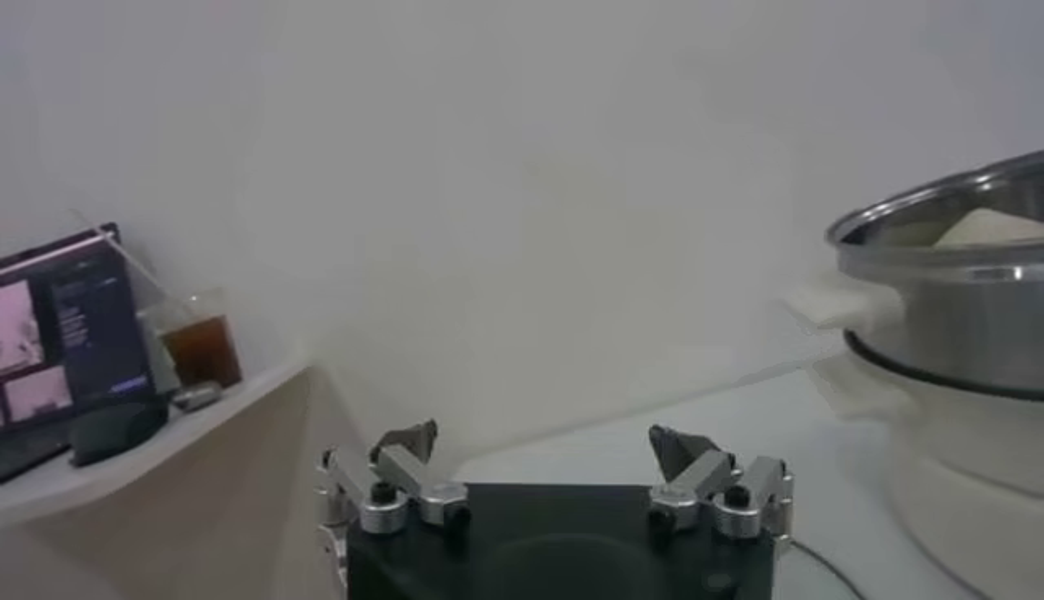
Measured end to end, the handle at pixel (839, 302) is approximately 6.8 cm.
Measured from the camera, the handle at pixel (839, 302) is 29.8 cm away.
